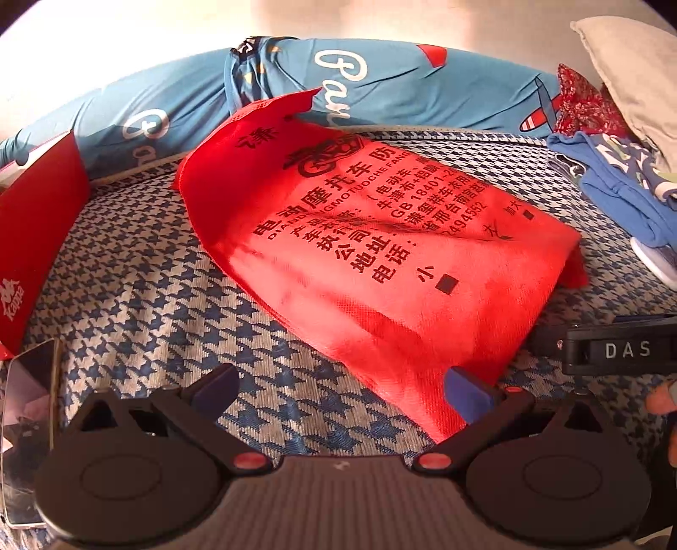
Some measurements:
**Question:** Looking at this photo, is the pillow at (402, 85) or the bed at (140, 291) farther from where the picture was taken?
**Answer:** the pillow

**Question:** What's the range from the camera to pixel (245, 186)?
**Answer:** 31.1 cm

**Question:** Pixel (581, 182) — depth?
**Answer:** 35.4 cm

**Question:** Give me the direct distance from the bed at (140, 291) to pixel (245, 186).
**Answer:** 15.3 cm

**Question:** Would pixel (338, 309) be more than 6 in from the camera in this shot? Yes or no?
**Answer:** yes

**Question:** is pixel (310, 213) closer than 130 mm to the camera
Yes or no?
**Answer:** no

